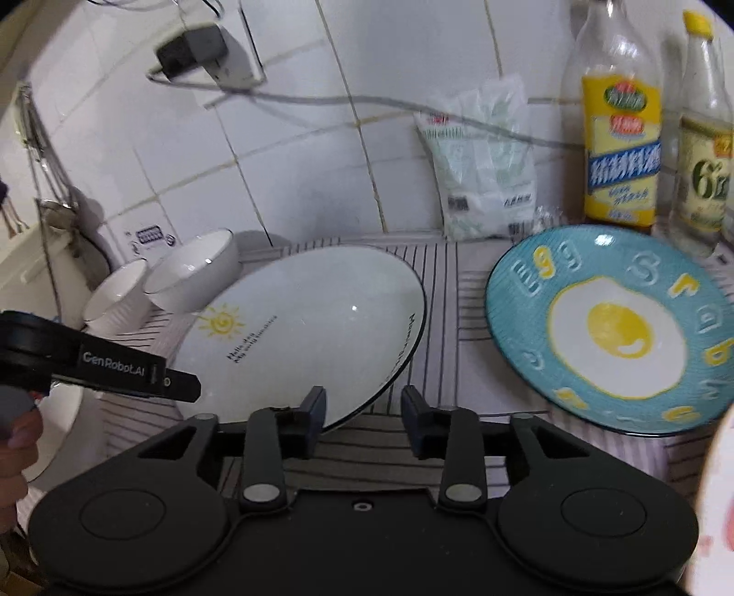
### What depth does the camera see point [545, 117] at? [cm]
26 cm

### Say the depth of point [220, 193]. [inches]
15 in

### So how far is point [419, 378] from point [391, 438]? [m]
0.05 m

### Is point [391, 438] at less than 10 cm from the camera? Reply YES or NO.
NO

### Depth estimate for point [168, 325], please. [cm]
35 cm

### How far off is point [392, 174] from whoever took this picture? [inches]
13 in

